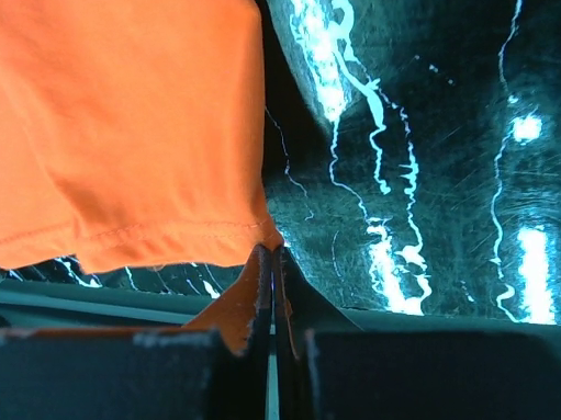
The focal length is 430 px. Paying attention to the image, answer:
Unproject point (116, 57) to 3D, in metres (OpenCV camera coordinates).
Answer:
(-0.058, -0.054, 0.150)

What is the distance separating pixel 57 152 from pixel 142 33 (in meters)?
0.068

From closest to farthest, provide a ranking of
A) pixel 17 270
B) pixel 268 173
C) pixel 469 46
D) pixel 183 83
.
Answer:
1. pixel 469 46
2. pixel 183 83
3. pixel 268 173
4. pixel 17 270

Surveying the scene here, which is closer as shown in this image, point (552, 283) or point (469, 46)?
point (469, 46)

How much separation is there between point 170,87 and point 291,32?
0.153 feet

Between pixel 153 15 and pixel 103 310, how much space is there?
0.242 m

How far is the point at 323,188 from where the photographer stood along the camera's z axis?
0.527 ft

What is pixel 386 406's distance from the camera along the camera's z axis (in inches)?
1.23

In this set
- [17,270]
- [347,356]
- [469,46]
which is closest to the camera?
[347,356]

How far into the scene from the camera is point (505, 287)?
0.157 meters

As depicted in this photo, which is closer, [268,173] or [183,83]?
[183,83]

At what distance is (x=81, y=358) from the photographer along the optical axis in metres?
0.033

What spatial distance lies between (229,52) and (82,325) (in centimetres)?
29.3

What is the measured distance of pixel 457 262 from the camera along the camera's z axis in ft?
0.518

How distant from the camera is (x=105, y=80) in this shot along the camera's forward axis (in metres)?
0.156

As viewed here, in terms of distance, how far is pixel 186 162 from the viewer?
15.5 cm

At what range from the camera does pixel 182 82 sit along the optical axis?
0.473 feet

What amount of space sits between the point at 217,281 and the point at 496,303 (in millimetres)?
130

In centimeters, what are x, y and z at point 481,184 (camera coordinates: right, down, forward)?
(6.4, -0.8, 13.6)

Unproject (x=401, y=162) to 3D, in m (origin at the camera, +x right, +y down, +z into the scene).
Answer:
(0.040, -0.016, 0.142)

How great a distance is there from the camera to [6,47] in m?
0.160

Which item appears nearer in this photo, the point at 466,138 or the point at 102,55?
the point at 466,138

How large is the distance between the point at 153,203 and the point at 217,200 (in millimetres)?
35
